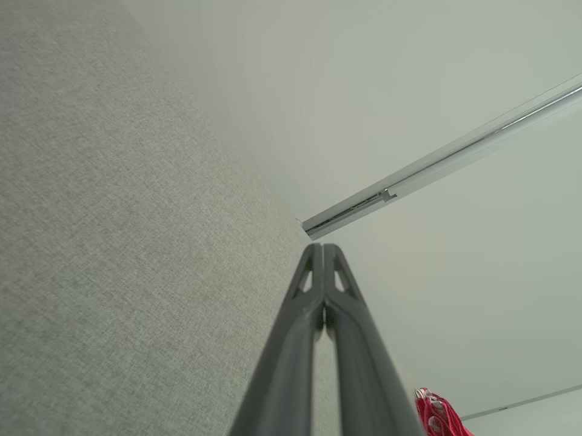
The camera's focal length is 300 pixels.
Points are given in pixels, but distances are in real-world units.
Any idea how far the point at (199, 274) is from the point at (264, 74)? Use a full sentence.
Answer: The actual distance between the point at (199, 274) and the point at (264, 74) is close to 0.579 metres.
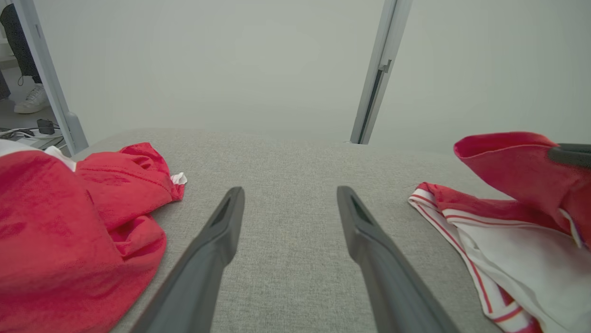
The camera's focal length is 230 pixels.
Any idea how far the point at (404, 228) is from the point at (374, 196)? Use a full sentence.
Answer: The actual distance between the point at (404, 228) and the point at (374, 196) is close to 0.059 metres.
